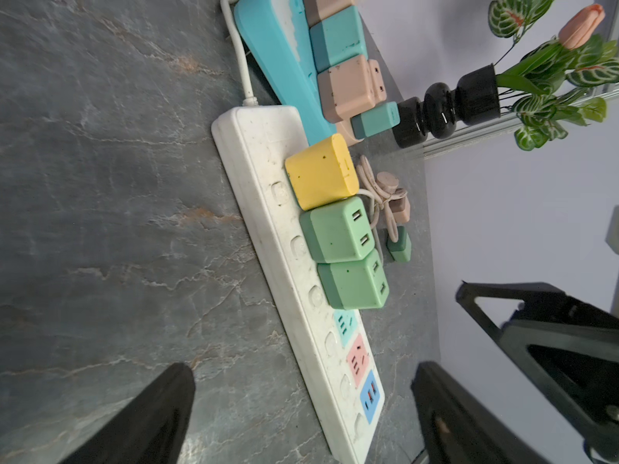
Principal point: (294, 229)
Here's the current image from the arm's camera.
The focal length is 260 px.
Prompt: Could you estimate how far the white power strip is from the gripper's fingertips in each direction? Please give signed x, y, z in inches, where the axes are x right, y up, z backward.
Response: [-1.1, 4.4, -3.5]

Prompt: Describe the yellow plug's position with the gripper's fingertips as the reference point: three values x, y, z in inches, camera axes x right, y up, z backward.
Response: [0.7, 3.4, -3.5]

